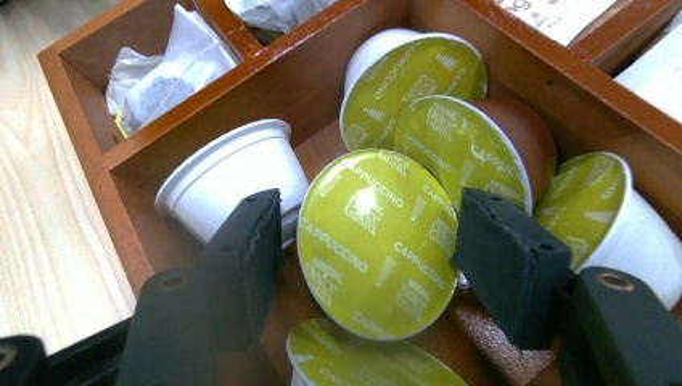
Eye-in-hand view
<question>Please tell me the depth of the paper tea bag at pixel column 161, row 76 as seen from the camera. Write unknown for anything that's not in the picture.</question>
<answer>14.0 centimetres</answer>
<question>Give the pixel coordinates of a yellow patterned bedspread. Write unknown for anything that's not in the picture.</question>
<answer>unknown</answer>
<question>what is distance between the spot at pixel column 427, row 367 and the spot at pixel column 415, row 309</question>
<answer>2.4 centimetres</answer>
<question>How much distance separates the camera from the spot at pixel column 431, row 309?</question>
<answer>9.3 centimetres</answer>
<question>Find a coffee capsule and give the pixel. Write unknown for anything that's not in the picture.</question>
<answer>column 375, row 240</answer>
